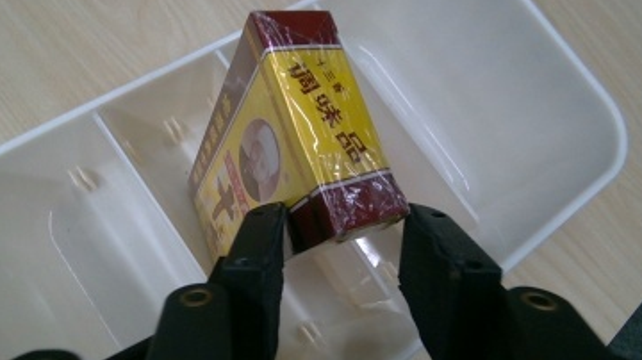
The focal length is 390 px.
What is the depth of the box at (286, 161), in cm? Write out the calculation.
Real size ≈ 5.3 cm
Opposite edges: (244, 35), (314, 244)
Size in pixels = √((314 - 244)² + (244 - 35)²) = 220 px
Distance = focal length × real size / size in pixels = 390 × 5.3 / 220 = 9.4 cm
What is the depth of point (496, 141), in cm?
20.2
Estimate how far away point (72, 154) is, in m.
0.173
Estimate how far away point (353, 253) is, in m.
0.211
